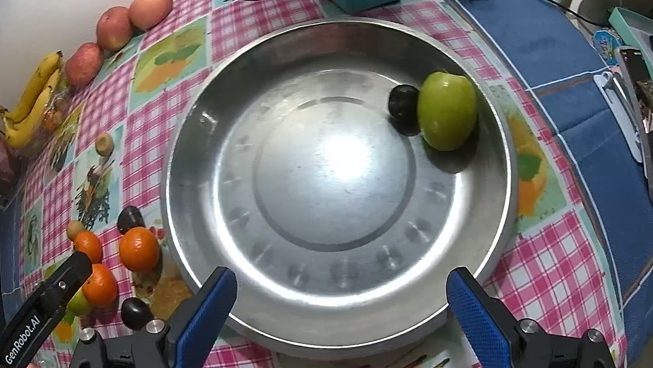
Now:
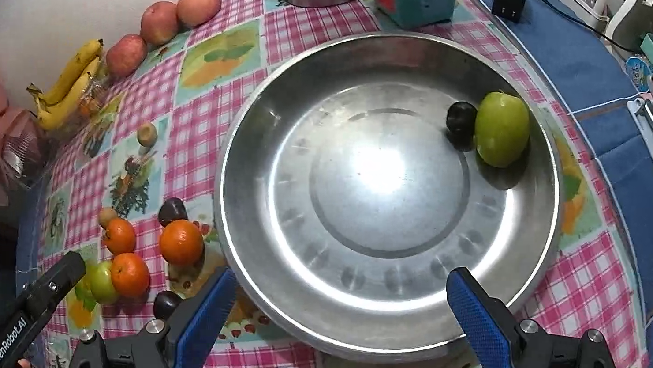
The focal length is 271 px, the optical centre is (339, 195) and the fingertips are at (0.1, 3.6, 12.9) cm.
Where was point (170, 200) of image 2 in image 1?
[127, 208]
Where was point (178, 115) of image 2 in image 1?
[132, 122]
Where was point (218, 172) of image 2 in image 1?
[164, 177]
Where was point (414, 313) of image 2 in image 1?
[363, 306]
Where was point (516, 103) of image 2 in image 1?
[461, 82]
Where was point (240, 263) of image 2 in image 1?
[189, 267]
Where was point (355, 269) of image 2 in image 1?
[300, 265]
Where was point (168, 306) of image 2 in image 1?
[135, 312]
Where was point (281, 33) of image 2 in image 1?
[226, 29]
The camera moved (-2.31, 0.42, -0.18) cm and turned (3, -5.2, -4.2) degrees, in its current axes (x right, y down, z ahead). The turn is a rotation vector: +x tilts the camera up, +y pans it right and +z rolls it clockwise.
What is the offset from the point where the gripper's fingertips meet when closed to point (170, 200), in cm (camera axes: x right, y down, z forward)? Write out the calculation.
Same point in image 1: (127, 208)
Lens distortion: too large to triangulate
Depth ~ 19.4 cm
Right of the camera ~ -14.1 cm
Down from the camera ~ 0.4 cm
From the fingertips = (right, down, depth) - fingertips = (-14.1, 0.4, 19.4) - (0.1, 3.6, 12.9) = (-14.2, -3.2, 6.5) cm
Would the fingertips close on that exact spot? no
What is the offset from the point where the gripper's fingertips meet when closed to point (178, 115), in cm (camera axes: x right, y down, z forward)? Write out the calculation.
Same point in image 1: (132, 122)
Lens distortion: too large to triangulate
Depth ~ 25.2 cm
Right of the camera ~ -17.9 cm
Down from the camera ~ -8.7 cm
From the fingertips = (right, down, depth) - fingertips = (-17.9, -8.7, 25.2) - (0.1, 3.6, 12.9) = (-18.0, -12.3, 12.3) cm
Would the fingertips close on that exact spot? no
